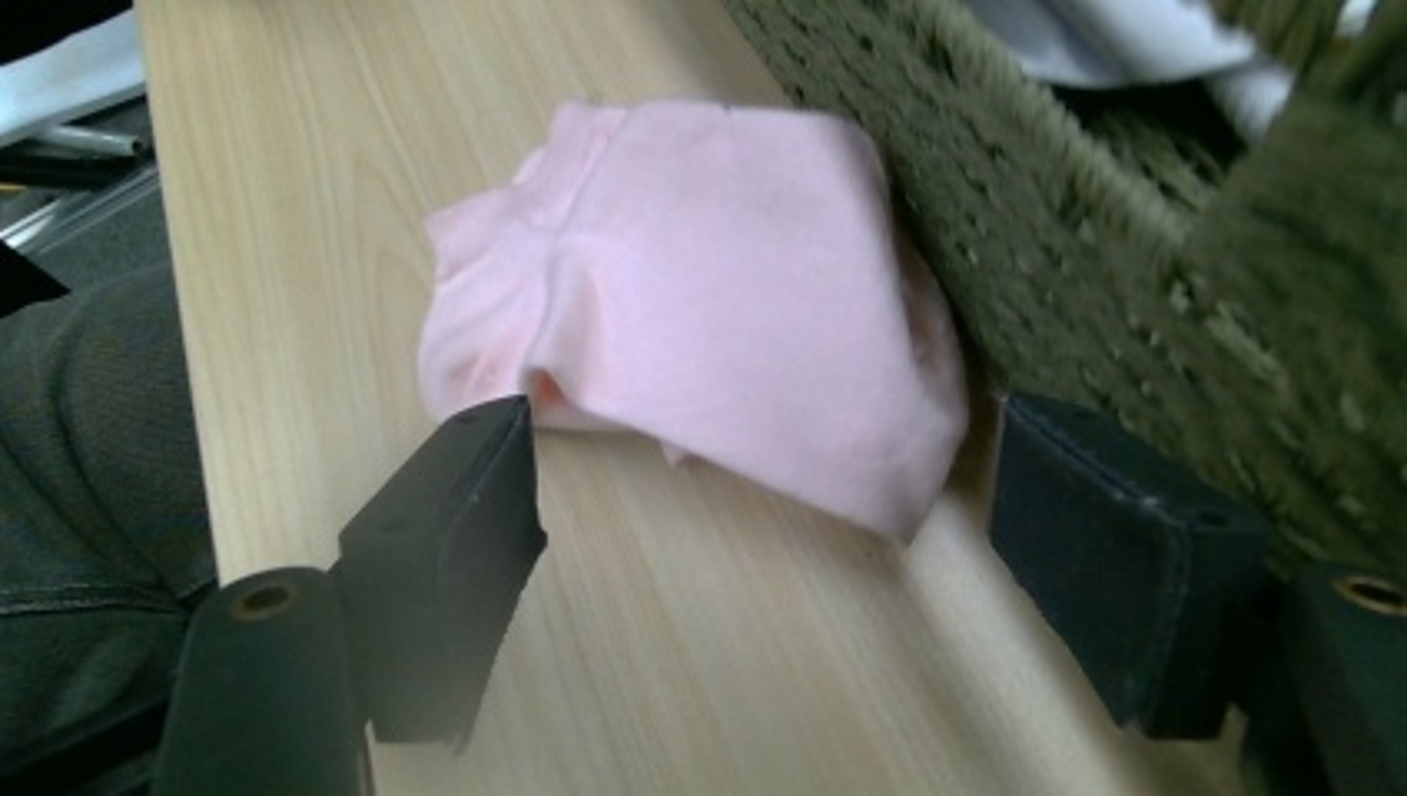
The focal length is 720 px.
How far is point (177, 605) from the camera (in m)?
0.334
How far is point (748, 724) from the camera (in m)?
0.156
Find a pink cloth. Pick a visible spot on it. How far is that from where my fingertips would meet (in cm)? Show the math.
Where the fingertips would meet: pixel (759, 439), depth ~ 11.2 cm
Pink cloth: pixel (698, 300), depth ~ 16.1 cm
Ahead = object depth - fingertip depth = 16.1 - 11.2 = 4.9 cm
Right of the fingertips ~ -1.0 cm
Down from the fingertips ~ -2.8 cm
Straight-line distance = sqrt(ahead**2 + right**2 + down**2) = sqrt(4.9**2 + (-1.0)**2 + (-2.8)**2) = 5.7 cm
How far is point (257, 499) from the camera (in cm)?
19.8
